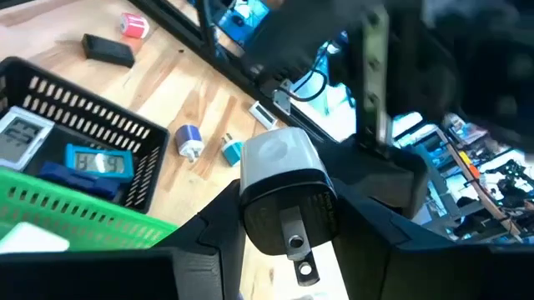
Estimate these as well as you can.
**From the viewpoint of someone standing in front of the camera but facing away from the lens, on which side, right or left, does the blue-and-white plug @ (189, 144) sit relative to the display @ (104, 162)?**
Right.

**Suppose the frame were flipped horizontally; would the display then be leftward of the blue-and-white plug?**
No.

